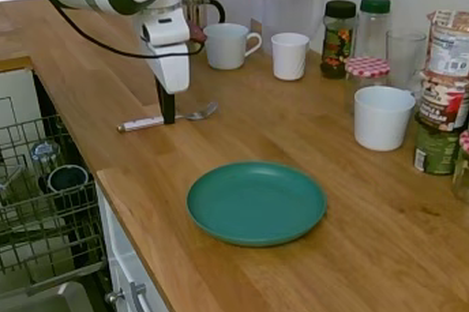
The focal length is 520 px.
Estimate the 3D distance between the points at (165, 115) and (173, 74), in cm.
14.0
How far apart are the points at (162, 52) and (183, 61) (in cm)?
3.5
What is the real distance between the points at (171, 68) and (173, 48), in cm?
3.2
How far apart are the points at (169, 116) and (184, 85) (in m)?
0.129
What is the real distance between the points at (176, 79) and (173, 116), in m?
0.139
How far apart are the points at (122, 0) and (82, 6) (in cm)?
7.8
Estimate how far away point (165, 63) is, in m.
0.821
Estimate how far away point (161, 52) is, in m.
0.817
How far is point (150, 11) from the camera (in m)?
0.825
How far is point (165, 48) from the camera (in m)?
0.820
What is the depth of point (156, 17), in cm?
83.0
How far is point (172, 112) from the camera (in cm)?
96.0
